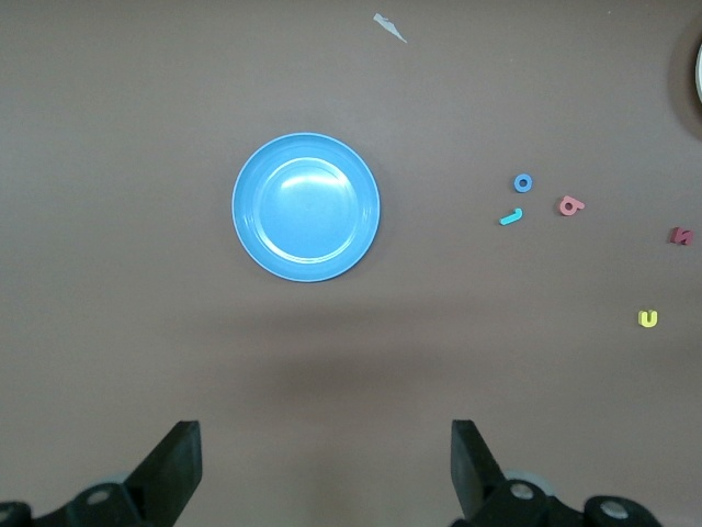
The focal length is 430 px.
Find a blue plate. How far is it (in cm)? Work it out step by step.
Pixel: (305, 200)
Opposite edges: (306, 133), (306, 281)
Size in pixels = 281 - 133 = 148 px
True size ~ 19.9 cm
Distance = focal length * true size / size in pixels = 430 * 19.9 / 148 = 57.8 cm
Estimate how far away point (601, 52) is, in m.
0.571
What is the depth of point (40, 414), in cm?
63.0
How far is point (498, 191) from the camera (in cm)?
59.6
